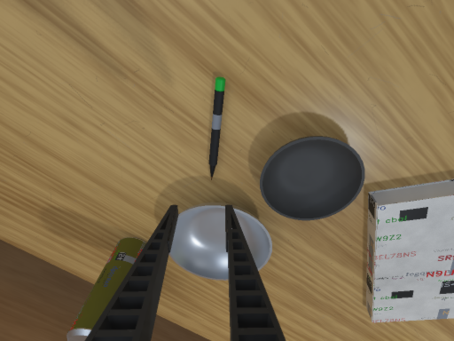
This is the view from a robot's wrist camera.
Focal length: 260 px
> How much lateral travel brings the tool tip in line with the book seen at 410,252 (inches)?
Right 9.7 inches.
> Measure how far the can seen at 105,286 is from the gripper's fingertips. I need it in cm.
20.6 centimeters.
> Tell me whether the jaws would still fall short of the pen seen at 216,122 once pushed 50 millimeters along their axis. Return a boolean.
True
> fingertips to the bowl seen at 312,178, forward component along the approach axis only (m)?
0.102 meters.
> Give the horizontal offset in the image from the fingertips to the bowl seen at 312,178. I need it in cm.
Right 11.8 centimeters.
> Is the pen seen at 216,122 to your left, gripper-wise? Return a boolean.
False
